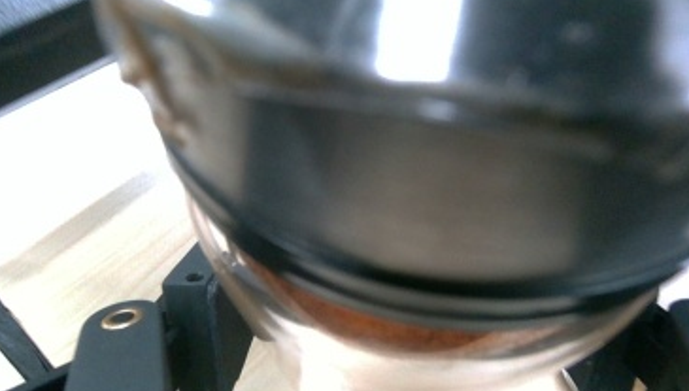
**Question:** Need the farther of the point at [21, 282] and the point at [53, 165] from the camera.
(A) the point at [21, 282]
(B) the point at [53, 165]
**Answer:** B

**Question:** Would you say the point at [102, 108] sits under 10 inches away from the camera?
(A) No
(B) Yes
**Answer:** A

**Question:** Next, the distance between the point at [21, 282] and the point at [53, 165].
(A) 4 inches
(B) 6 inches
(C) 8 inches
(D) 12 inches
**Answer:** A

